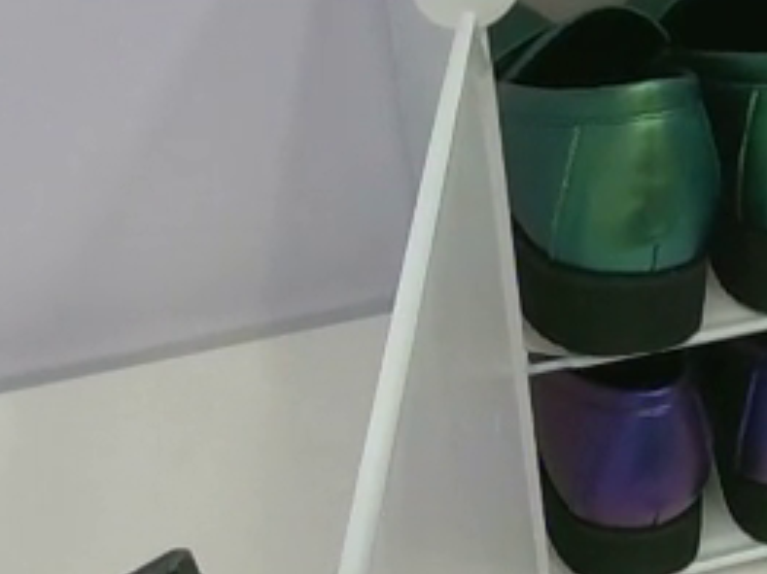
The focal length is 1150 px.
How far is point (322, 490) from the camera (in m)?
0.635
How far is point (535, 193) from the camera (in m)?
0.440
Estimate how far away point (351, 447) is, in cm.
65.8
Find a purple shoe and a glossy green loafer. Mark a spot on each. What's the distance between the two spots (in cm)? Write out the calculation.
Purple shoe: at (625, 453), depth ≈ 50.9 cm
Glossy green loafer: at (610, 167), depth ≈ 41.9 cm
Offset across the image ≈ 10.7 cm
Depth offset = 50.9 − 41.9 = 9.0 cm
Distance = √(offset across the image² + depth offset²) = √(10.7² + 9.0²) = 14.0 cm
